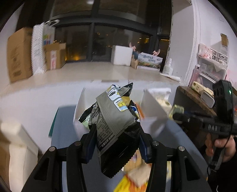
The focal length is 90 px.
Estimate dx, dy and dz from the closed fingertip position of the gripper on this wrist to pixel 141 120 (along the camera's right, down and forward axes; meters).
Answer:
(0.067, 0.014, 0.106)

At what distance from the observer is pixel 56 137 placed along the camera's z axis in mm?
267

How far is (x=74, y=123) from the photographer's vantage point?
20.1 centimetres

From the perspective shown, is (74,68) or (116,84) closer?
(116,84)

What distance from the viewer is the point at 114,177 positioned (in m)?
0.191

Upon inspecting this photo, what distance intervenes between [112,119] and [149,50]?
3.718 feet

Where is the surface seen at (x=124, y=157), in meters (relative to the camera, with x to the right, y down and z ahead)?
(0.008, 0.055, 0.079)

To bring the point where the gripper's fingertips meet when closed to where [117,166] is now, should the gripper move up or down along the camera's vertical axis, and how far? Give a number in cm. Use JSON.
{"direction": "down", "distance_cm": 3.2}

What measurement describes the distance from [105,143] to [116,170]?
3.3cm

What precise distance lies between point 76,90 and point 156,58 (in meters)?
0.776

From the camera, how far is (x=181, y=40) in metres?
0.526

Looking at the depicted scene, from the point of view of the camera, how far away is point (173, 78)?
2.212 ft

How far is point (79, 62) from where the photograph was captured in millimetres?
770

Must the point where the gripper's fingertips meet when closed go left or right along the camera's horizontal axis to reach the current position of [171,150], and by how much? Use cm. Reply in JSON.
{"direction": "right", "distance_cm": 4.9}

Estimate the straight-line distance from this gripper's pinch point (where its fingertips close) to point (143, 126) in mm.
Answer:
148

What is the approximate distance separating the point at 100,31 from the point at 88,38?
13.6 cm

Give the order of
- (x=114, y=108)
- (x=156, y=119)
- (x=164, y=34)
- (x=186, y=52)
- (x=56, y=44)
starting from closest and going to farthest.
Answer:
(x=114, y=108) < (x=156, y=119) < (x=56, y=44) < (x=186, y=52) < (x=164, y=34)

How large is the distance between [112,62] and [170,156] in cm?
82.1

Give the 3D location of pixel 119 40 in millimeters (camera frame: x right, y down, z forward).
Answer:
(32, -652, 791)

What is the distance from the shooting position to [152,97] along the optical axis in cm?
36.0

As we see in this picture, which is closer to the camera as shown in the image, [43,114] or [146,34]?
[43,114]

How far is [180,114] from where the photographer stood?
0.161 meters

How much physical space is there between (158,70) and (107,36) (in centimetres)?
63.1

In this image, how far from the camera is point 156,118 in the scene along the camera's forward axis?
24.5 cm

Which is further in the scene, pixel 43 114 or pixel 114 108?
pixel 43 114

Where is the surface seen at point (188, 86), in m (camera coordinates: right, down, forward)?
(0.684, -0.157, 0.662)

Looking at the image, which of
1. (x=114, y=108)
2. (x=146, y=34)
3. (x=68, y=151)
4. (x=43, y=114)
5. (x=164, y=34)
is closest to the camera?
(x=68, y=151)
